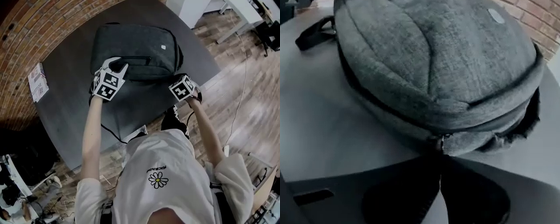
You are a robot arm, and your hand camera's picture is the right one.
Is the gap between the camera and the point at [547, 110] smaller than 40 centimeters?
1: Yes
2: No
1
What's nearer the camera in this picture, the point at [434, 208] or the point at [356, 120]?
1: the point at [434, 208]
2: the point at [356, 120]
1
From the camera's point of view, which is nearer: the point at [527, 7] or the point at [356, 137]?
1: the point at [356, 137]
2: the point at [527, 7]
1
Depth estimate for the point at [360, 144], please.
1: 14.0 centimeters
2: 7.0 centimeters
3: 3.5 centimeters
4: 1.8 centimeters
1
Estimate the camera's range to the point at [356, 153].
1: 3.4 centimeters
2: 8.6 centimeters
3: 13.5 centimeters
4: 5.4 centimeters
3
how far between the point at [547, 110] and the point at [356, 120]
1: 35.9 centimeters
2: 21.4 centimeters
1
